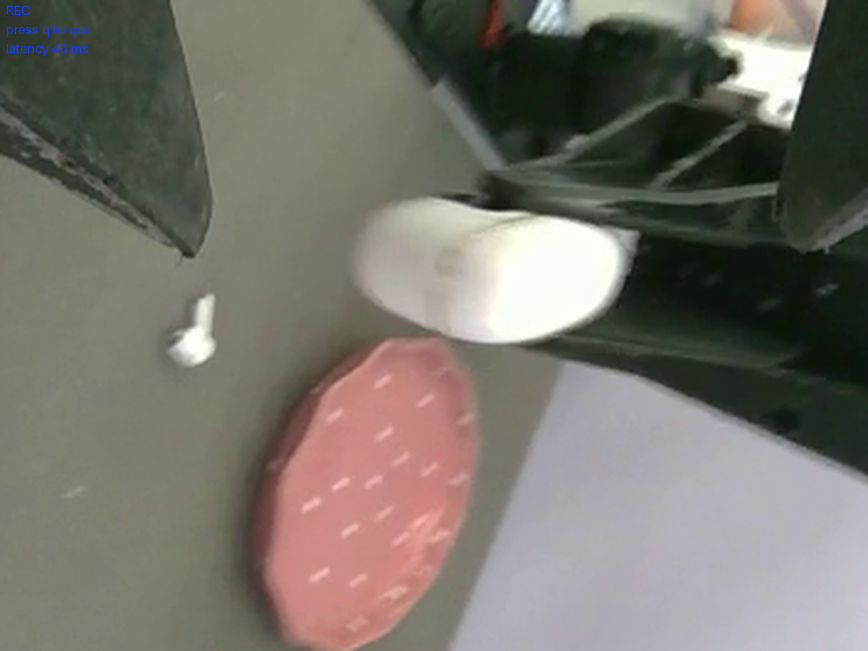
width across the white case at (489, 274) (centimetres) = 2.6
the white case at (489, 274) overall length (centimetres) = 5.7
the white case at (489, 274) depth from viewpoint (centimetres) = 18.3
